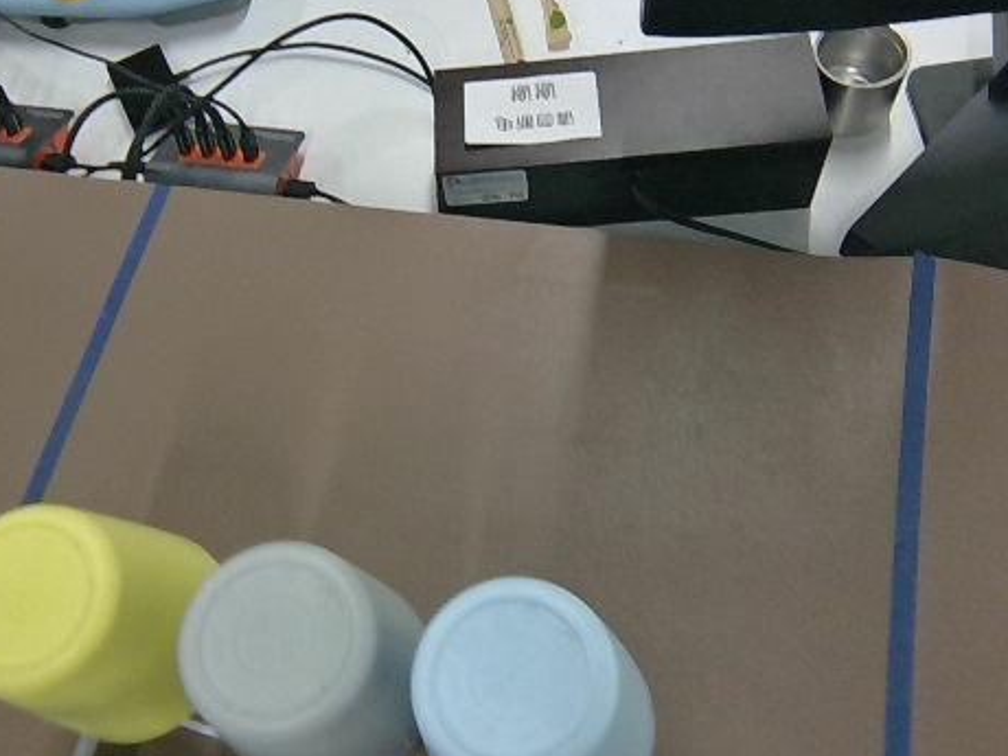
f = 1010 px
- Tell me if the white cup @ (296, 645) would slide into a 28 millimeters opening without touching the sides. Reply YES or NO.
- NO
